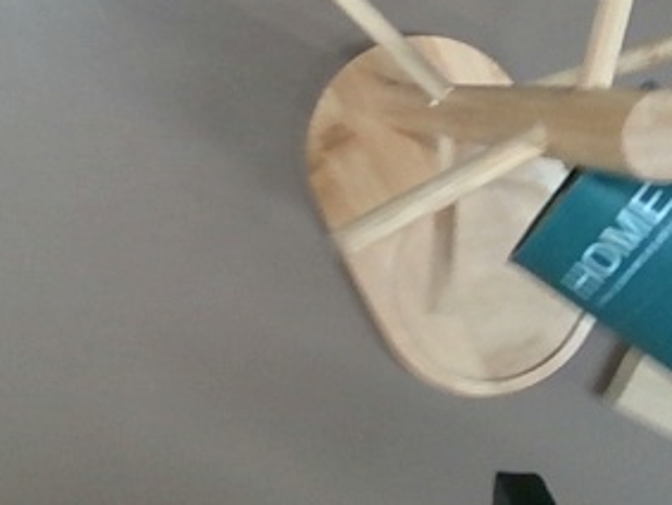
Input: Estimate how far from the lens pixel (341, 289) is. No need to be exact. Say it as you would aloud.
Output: Fifty-four centimetres.
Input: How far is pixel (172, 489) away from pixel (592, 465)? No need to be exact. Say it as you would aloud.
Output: Twenty-six centimetres.
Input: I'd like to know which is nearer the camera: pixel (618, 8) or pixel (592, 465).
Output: Pixel (618, 8).
